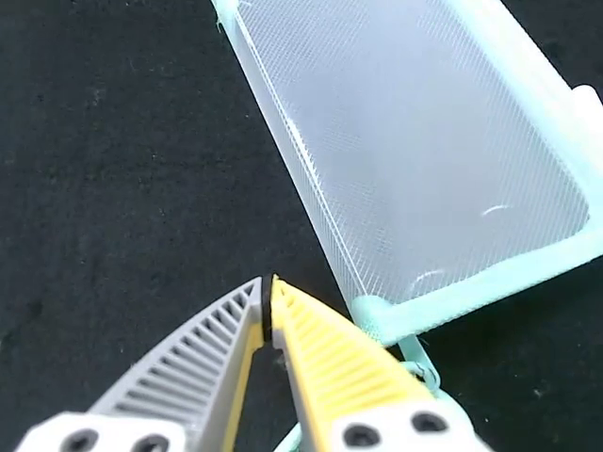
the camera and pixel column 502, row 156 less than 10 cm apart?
Nope
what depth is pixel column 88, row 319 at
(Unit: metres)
0.160 m
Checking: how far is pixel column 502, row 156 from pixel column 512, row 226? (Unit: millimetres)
33 mm
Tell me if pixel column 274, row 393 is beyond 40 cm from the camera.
Nope
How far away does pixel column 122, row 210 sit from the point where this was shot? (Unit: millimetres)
177 mm
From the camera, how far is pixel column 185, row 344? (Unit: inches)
3.9 in
